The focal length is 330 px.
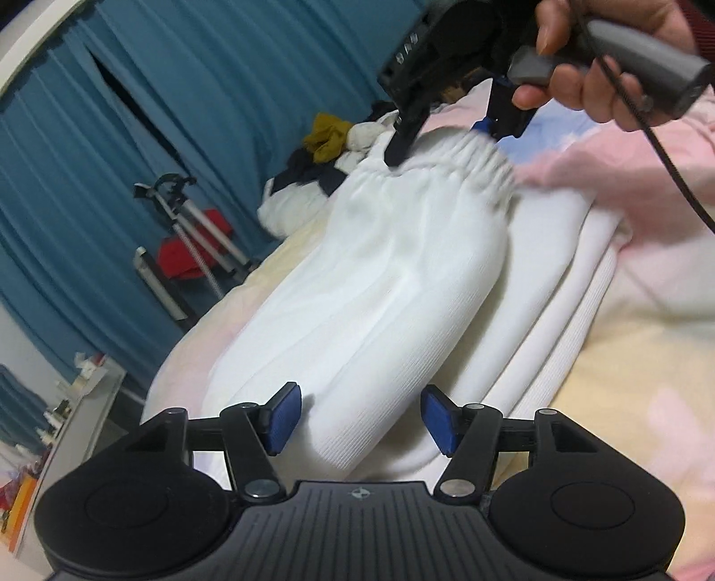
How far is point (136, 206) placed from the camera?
1439mm

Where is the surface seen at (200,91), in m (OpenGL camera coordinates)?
(-0.799, 1.120, -1.324)

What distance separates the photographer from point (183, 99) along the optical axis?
130.3 centimetres

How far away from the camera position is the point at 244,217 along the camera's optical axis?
5.469 feet

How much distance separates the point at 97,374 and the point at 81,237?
747 millimetres

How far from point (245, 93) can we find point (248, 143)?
287mm

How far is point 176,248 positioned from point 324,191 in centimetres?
80.5

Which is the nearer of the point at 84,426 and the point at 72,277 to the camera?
the point at 84,426

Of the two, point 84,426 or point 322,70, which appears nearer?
point 84,426

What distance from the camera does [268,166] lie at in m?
1.61

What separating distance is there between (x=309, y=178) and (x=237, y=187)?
46.2 cm

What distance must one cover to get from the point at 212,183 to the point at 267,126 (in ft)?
1.35

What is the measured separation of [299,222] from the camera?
4.068 feet

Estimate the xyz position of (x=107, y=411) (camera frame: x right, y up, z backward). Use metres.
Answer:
(-1.258, -0.501, -1.307)

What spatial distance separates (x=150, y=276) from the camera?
123.7 cm

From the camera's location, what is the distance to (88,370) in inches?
58.77

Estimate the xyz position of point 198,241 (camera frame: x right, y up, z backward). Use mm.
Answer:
(-770, 341, -1491)

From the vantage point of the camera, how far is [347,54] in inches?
59.99

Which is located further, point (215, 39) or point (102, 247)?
point (102, 247)

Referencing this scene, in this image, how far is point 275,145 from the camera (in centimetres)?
158.6

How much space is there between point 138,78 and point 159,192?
0.71 m
